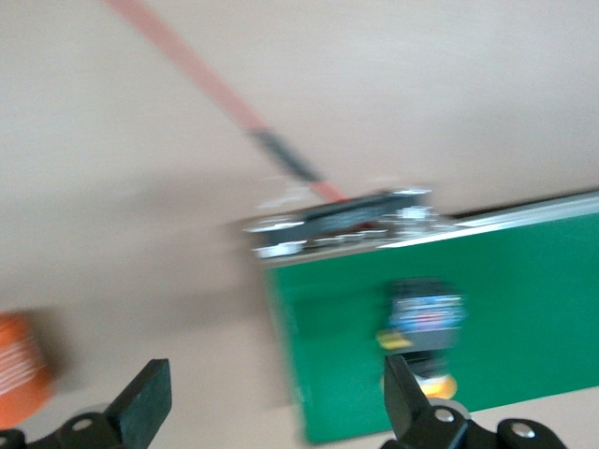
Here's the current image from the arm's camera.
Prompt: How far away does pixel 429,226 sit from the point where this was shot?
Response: 0.255 m

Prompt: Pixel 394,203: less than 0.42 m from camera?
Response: yes

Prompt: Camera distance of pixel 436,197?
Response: 0.303 m

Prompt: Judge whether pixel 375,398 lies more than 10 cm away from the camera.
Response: yes

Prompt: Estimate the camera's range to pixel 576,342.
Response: 0.271 m

